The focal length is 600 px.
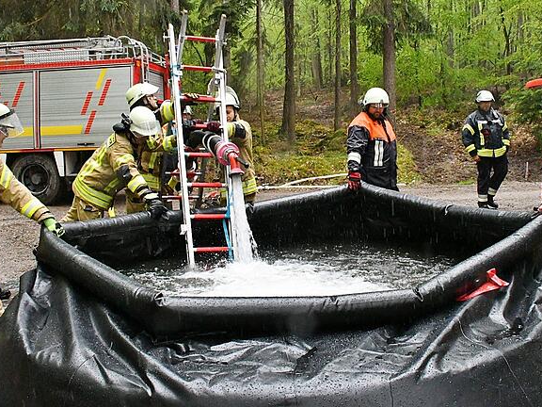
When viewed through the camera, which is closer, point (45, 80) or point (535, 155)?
point (45, 80)

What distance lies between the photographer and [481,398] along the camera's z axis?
219 cm

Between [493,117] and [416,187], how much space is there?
4.86m

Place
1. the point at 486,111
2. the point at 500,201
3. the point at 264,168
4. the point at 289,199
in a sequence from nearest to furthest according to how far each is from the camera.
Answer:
the point at 289,199
the point at 486,111
the point at 500,201
the point at 264,168

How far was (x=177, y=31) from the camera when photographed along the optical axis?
46.3ft

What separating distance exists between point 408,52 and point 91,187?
2012 centimetres

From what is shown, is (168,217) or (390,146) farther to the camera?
(390,146)

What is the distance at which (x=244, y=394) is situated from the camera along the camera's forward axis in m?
2.12

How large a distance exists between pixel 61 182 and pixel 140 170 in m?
6.85

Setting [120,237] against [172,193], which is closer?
[120,237]

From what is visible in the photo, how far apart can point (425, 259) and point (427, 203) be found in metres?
0.46

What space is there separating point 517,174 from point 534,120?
1.55 m

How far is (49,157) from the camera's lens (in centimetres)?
1194

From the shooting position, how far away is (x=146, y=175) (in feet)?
18.8

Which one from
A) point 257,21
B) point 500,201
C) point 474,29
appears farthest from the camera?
point 474,29

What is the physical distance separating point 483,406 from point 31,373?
1.82m

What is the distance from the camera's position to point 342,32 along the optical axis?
969 inches

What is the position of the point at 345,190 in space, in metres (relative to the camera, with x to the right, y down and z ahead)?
(0.68, -0.12, 5.40)

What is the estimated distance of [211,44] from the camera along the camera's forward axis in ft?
58.4

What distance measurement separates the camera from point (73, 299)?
2.92 m

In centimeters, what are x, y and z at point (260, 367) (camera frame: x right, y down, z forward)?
(-4, 62, 228)

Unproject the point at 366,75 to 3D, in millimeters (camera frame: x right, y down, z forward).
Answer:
(3796, -5068, 23631)

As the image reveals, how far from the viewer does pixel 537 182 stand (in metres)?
13.7
